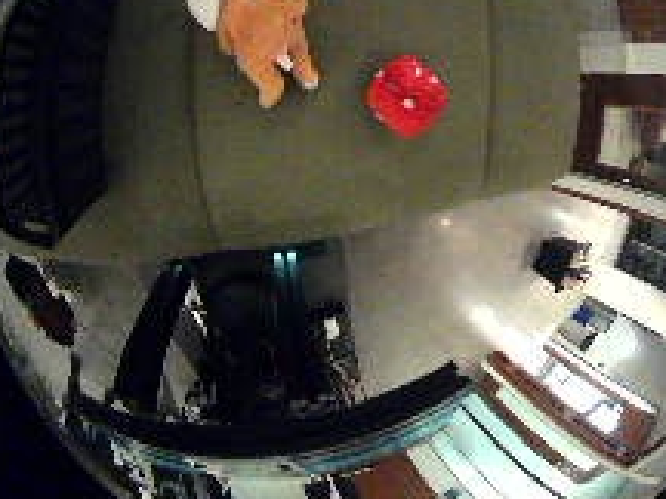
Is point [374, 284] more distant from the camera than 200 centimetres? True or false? False.
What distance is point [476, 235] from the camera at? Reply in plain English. Looks like 115.8 centimetres.
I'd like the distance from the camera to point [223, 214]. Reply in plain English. Approximately 35.5 centimetres.
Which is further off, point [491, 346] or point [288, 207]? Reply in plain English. Point [491, 346] lies farther out.
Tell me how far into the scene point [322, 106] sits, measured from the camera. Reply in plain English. Looks like 29.3 centimetres.
